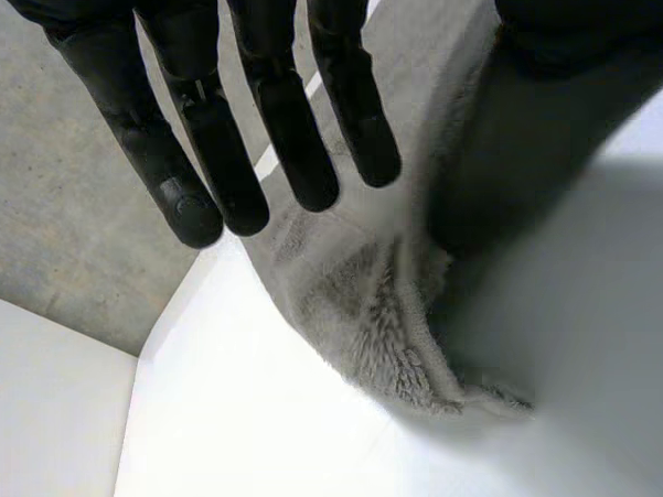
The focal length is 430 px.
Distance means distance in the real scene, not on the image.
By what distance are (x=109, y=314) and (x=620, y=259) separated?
0.640 meters

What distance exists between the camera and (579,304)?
0.133 metres

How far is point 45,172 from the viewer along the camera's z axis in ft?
1.810

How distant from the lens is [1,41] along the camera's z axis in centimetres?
50.7

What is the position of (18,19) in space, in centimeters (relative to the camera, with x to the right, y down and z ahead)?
(-37.6, -27.6, 50.9)

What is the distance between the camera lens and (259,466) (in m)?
0.213

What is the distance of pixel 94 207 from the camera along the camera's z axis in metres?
0.580

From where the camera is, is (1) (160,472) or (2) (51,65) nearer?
(1) (160,472)

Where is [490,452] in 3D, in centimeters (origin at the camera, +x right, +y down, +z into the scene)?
(4.7, 6.0, 12.8)

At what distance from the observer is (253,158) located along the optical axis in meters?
0.636

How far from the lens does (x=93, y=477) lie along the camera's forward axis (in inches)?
15.06

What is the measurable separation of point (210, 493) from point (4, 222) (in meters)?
0.503

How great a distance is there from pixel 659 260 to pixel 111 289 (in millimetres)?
637

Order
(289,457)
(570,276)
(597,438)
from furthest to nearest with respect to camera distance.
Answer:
(289,457), (570,276), (597,438)

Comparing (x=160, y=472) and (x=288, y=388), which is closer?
(x=288, y=388)

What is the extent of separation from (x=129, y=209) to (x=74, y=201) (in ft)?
0.226

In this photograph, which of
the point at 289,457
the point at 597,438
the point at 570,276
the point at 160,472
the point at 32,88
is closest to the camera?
the point at 597,438

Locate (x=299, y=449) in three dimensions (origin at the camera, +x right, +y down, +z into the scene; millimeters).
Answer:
(-15, 91, 196)

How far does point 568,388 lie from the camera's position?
0.400ft

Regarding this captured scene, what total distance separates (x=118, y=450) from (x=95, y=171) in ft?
1.158

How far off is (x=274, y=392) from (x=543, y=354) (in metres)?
0.152

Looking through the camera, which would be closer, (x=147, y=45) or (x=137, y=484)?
(x=137, y=484)

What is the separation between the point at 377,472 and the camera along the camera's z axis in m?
0.154
